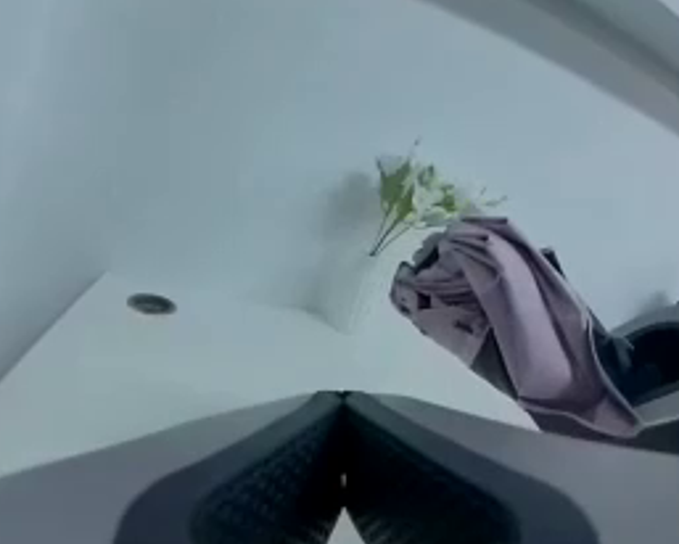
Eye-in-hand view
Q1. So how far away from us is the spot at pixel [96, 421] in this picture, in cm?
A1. 29.2 cm

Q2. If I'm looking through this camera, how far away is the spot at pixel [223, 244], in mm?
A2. 614 mm

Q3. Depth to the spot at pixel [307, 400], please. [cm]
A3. 10.8 cm

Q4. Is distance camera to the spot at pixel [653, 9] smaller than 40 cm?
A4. No

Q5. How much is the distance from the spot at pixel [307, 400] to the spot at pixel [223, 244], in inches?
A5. 21.3 in

